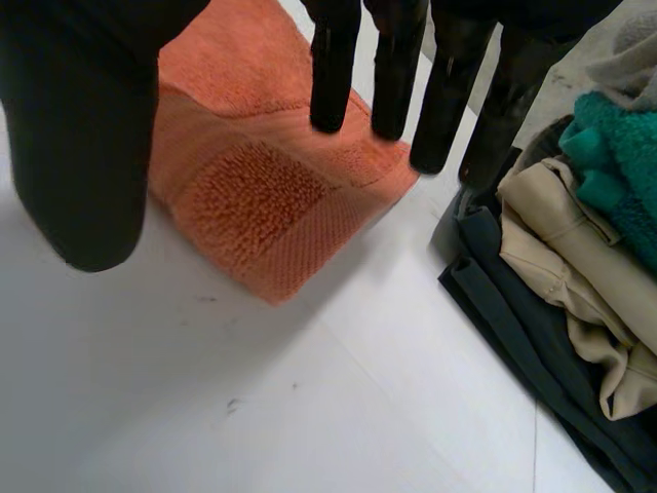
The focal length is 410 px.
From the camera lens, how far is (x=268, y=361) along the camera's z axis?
136mm

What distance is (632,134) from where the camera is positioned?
7.05 inches

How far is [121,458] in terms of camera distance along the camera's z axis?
97mm

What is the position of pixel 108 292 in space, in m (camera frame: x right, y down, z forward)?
(-0.062, 0.014, 0.115)

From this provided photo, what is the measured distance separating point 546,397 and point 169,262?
0.218 m

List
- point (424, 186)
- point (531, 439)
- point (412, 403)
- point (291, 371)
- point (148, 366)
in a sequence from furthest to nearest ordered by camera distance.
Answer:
point (424, 186)
point (531, 439)
point (412, 403)
point (291, 371)
point (148, 366)

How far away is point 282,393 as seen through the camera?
13.3 cm

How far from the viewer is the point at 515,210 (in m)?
0.218

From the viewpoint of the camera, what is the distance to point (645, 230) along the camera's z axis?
0.185m

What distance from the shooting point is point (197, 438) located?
0.109 meters

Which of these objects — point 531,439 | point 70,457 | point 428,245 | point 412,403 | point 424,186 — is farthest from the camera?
point 424,186

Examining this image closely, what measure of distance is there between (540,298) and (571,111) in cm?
45.3

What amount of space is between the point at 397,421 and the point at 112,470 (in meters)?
0.103

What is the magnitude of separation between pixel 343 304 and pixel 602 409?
0.524ft

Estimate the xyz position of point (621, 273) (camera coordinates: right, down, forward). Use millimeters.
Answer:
(144, 15, 194)

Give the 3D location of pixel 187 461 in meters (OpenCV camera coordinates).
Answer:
(-0.036, 0.057, 0.105)

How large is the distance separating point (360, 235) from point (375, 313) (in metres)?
0.045

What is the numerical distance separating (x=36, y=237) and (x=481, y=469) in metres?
0.190

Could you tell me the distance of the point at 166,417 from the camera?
107mm

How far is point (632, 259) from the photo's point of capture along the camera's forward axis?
19.4cm

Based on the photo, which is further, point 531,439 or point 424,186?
point 424,186

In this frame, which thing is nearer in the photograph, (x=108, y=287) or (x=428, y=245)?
(x=108, y=287)
